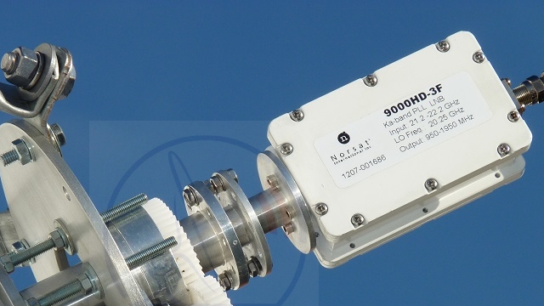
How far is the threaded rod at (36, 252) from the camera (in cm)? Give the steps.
Edge pixels: (11, 260), (54, 241)
True size ≈ 2.0 cm
Size in pixels = √((54 - 11)² + (260 - 241)²) = 47 px
Focal length ≈ 6560 px
Distance = focal length × true size / size in pixels = 6560 × 2.0 / 47 = 279.1 cm
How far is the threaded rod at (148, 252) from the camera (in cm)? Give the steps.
Edge pixels: (127, 264), (176, 240)
True size ≈ 2.3 cm
Size in pixels = √((176 - 127)² + (264 - 240)²) = 55 px
Distance = focal length × true size / size in pixels = 6560 × 2.3 / 55 = 274.3 cm
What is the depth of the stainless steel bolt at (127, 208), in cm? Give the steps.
Edge pixels: (102, 219), (147, 196)
True size ≈ 2.1 cm
Size in pixels = √((147 - 102)² + (219 - 196)²) = 51 px
Distance = focal length × true size / size in pixels = 6560 × 2.1 / 51 = 270.1 cm
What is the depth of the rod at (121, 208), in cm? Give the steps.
Edge pixels: (102, 219), (147, 196)
True size ≈ 2.1 cm
Size in pixels = √((147 - 102)² + (219 - 196)²) = 51 px
Distance = focal length × true size / size in pixels = 6560 × 2.1 / 51 = 270.1 cm
